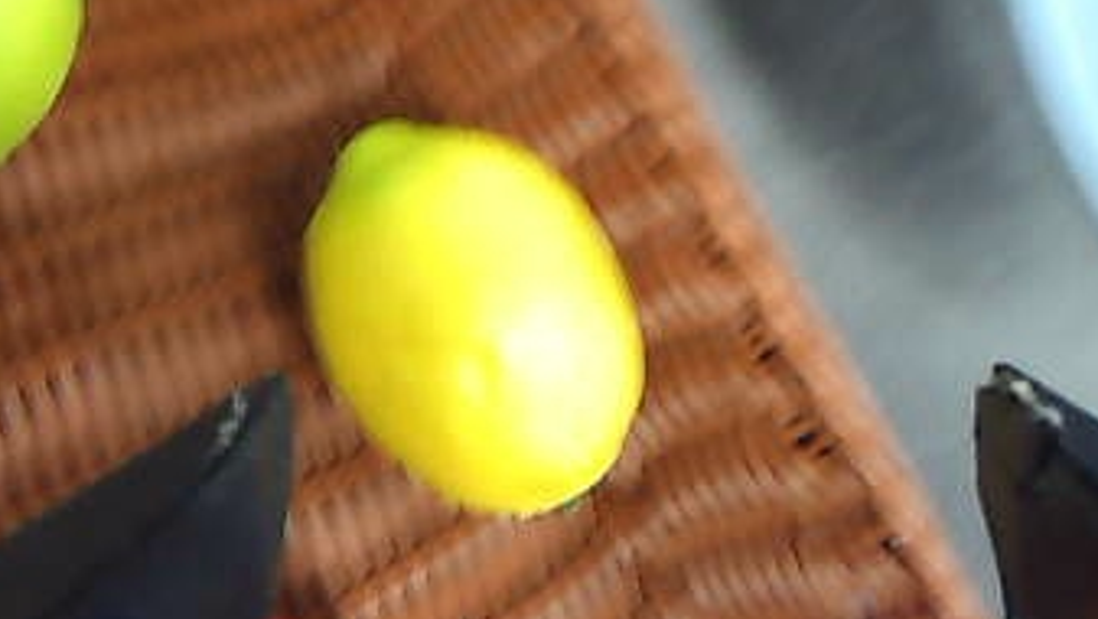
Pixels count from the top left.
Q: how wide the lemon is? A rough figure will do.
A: 6cm
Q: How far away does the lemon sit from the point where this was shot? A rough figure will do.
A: 26cm
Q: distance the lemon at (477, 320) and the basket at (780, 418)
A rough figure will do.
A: 7cm
